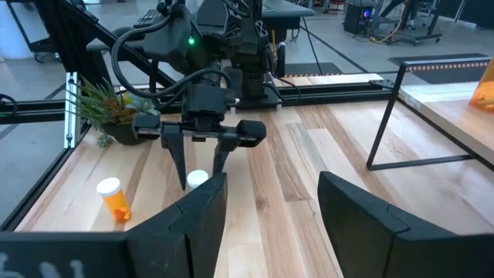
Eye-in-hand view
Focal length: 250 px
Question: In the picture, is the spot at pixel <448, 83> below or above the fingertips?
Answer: Above

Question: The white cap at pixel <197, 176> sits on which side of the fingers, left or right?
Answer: Left

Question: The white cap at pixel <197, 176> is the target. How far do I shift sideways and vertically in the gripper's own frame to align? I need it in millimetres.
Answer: 78 millimetres left / 100 millimetres down

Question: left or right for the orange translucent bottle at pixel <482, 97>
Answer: Right

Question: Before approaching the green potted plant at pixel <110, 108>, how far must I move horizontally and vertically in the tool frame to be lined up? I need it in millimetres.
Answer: 243 millimetres left / 40 millimetres down

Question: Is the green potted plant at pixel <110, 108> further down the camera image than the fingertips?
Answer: No

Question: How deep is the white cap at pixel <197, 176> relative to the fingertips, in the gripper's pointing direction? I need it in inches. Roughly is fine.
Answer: Roughly 7 inches

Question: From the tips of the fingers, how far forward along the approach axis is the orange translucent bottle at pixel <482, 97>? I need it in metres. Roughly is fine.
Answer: Roughly 0.18 metres

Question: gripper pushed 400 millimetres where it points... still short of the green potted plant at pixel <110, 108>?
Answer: No

